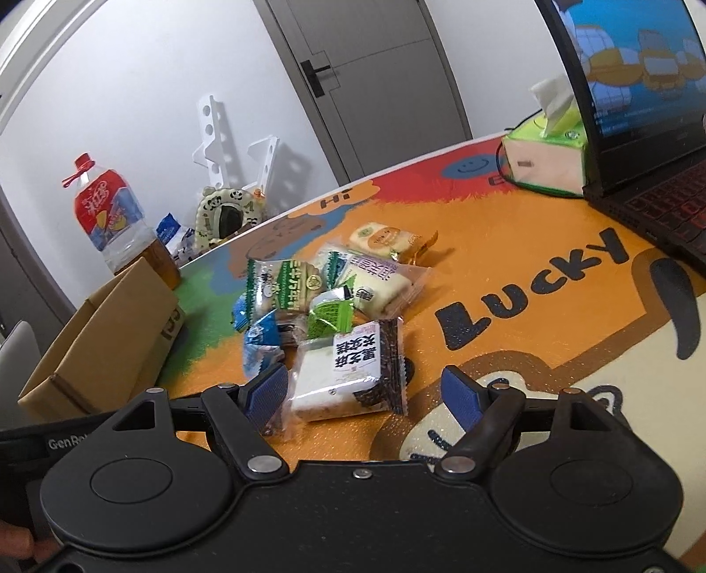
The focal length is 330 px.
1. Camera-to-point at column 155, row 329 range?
About 12.1 inches
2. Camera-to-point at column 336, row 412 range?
About 7.1 inches
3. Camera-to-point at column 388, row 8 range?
About 51.5 inches
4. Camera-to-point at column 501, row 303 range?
About 8.3 inches
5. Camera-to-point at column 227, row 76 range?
About 56.6 inches
